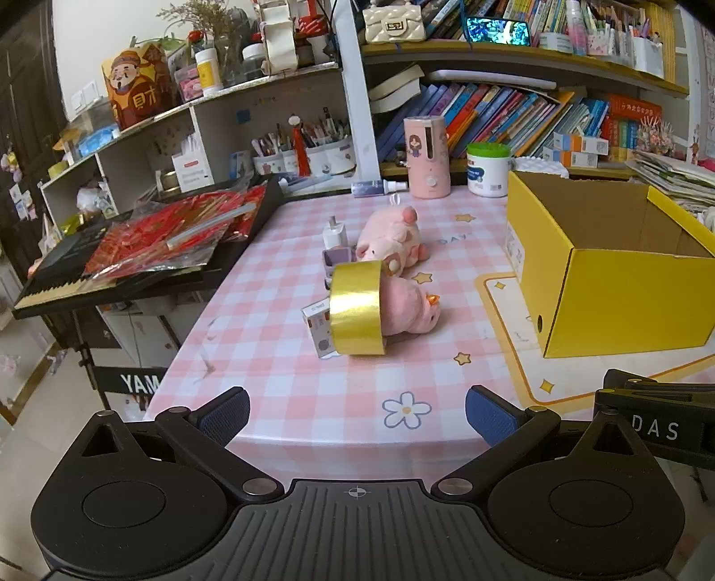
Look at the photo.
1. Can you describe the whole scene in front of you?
I'm looking at a table with a pink and white checked cover, holding soft pink toys, a roll of shiny gold tape or ribbon and an open box. Behind it are cluttered shelves full of books, pens and containers. A keyboard instrument covered with red items stands to the left, and my dark gripper is at the bottom of the view.
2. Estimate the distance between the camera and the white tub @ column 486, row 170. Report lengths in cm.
about 59.1cm
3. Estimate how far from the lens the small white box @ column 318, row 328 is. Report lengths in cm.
about 31.8cm
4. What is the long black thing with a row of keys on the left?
It's an electronic keyboard on a stand.
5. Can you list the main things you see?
I see pink soft toys, a shiny gold roll, a yellow box, a pink cylindrical item, a white tub with a green lid, books, pens, a keyboard and a checked table cover.
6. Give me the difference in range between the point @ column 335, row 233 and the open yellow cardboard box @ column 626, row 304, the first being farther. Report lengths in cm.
about 22.3cm
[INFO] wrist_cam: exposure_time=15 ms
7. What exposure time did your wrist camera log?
The logged exposure time is 15 ms.
